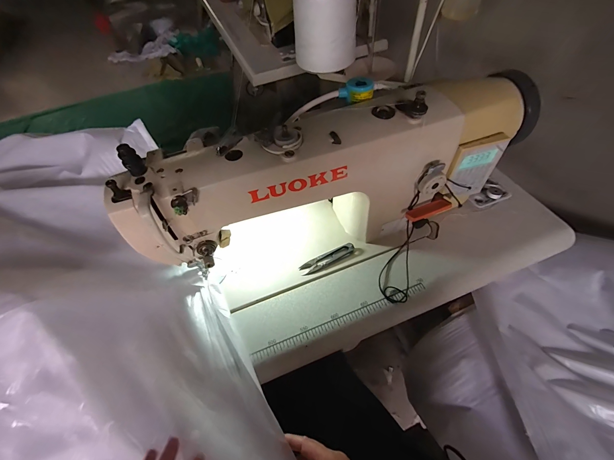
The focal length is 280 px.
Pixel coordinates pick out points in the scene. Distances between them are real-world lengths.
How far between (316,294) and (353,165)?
0.218 meters

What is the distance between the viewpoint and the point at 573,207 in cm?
63.8

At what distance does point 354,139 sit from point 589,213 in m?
0.640

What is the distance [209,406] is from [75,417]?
0.523 ft

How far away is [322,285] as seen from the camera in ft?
1.530

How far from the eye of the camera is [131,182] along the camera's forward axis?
0.317 m

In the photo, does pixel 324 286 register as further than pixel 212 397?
Yes

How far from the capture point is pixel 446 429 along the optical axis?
1.771ft

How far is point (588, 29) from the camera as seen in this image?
1.905ft

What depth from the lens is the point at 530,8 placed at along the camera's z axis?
2.076ft

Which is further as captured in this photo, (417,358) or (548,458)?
(417,358)

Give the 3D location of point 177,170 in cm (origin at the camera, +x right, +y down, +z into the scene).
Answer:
(-14.9, -6.8, 32.3)

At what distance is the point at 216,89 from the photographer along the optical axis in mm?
2375

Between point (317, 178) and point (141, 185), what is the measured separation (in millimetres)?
202

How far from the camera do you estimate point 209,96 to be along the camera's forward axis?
95.11 inches

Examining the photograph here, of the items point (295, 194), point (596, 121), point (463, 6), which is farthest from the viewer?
point (596, 121)

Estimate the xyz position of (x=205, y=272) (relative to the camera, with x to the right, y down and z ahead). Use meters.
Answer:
(-0.177, 0.074, 0.488)

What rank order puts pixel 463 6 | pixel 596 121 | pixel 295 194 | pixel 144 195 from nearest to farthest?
pixel 144 195 → pixel 295 194 → pixel 463 6 → pixel 596 121

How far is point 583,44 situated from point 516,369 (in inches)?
26.81

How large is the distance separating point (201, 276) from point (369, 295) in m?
0.287

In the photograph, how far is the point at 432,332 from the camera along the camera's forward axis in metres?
0.641

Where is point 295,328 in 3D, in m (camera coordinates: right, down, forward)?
(-0.018, 0.150, 0.427)

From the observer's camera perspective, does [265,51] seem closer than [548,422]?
No
